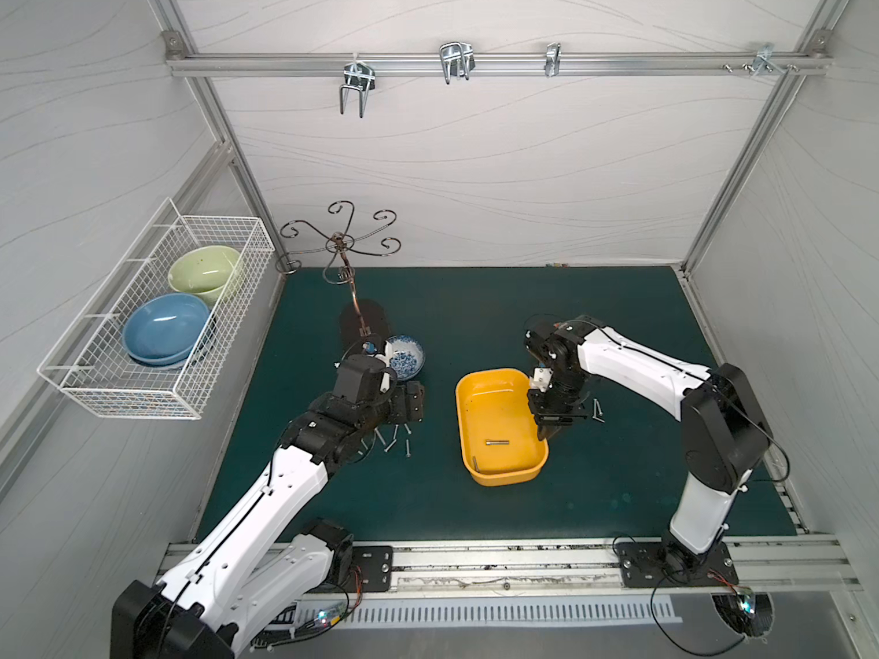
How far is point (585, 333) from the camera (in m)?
0.653
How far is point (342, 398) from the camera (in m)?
0.595
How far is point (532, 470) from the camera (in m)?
0.776
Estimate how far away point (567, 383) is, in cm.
72.6
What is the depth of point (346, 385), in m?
0.597
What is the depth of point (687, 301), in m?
1.172
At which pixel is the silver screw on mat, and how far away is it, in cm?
(394, 437), 90.9 cm
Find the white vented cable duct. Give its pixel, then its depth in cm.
(587, 610), 71.7 cm
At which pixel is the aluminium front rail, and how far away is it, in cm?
(480, 566), 76.7 cm
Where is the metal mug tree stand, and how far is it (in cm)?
(341, 268), 92.8 cm
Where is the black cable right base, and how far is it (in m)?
(619, 536), 0.763 m
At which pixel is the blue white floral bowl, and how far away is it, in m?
(407, 356), 1.028 m
